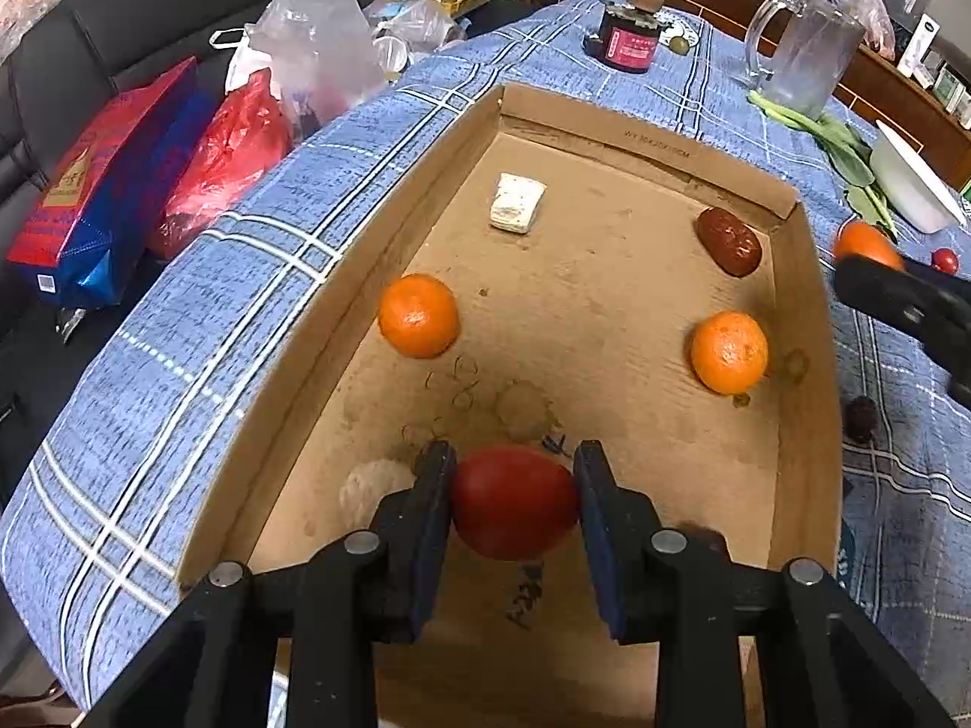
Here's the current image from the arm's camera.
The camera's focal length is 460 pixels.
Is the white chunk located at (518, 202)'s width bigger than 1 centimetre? yes
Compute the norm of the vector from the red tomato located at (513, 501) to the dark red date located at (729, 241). 20 centimetres
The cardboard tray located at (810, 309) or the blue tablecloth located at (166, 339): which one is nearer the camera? the blue tablecloth
